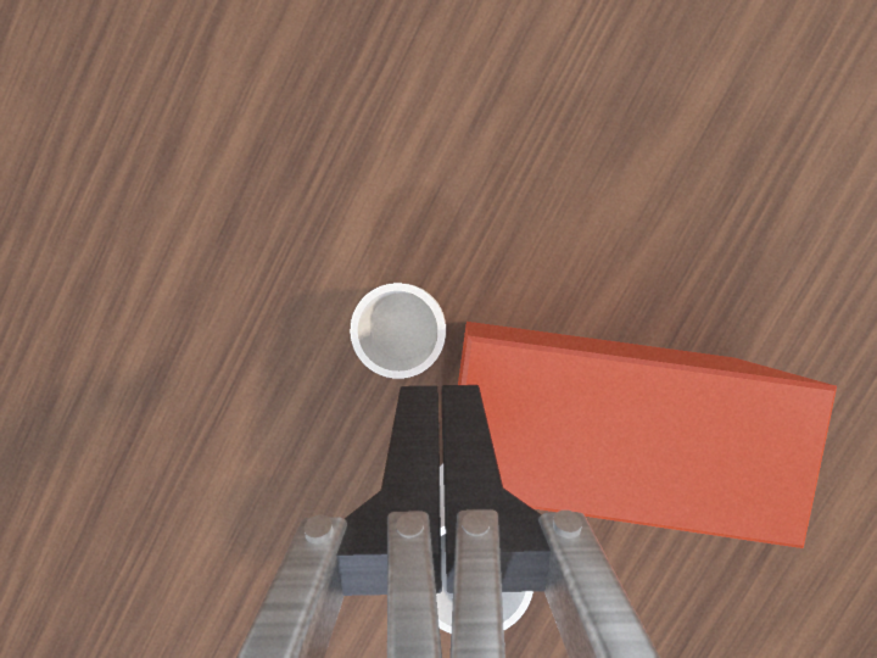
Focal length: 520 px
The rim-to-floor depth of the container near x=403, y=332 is 21 millimetres.
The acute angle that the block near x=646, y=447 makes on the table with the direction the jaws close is 9 degrees.
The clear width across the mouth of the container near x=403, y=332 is 30 millimetres.
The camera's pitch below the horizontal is 84 degrees.
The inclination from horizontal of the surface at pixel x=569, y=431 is 0 degrees.
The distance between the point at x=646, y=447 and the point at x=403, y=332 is 101 millimetres.
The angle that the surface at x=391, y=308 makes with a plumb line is 90 degrees.
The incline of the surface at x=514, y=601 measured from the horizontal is 88 degrees.
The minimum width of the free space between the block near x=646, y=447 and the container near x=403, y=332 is 7 millimetres.
